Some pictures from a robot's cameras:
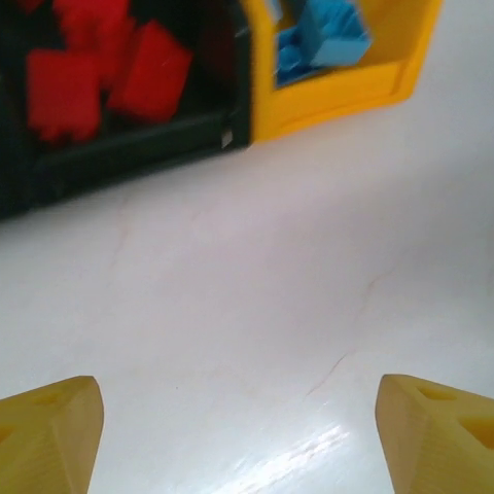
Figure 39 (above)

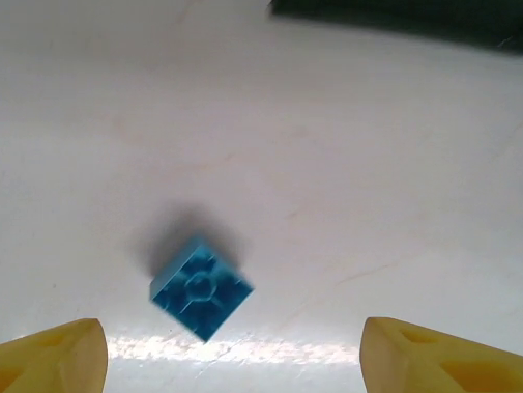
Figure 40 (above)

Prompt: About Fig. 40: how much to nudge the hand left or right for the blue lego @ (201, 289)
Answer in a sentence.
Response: The left/right gap between the gripper fingers and the blue lego @ (201, 289) measures 0.5 inches to the left.

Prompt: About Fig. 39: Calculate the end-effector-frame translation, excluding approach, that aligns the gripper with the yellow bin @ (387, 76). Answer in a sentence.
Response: Depth aside, aligning with the yellow bin @ (387, 76) needs a move of 3.7 inches to the right and 2.3 inches up.

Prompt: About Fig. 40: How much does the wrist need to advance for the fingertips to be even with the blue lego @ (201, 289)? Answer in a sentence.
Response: The approach-axis offset between the TCP and the blue lego @ (201, 289) is 2.9 inches.

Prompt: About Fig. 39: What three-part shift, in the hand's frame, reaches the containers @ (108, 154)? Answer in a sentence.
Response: In the tool frame, the containers @ (108, 154) are offset from the fingertips by 2.5 inches to the left, 1.1 inches up and 5.0 inches forward.

